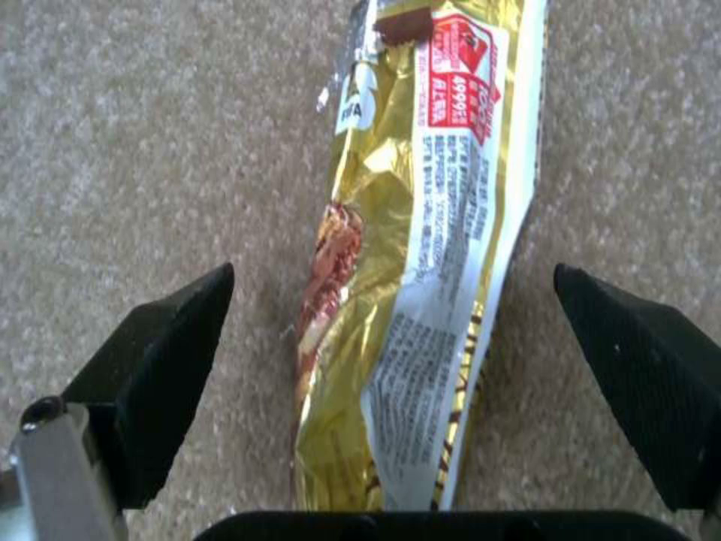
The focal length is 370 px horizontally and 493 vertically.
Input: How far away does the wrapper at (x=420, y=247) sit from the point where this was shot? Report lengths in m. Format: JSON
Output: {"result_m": 0.107}
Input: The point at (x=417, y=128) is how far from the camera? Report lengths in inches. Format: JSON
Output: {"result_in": 4.5}
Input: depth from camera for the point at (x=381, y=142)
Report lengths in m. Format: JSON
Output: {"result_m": 0.115}
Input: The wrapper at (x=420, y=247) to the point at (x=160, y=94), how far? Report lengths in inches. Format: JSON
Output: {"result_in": 4.9}
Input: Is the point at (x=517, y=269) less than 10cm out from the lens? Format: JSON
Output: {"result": false}
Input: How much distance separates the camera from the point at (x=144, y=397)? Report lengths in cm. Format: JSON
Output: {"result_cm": 7.4}
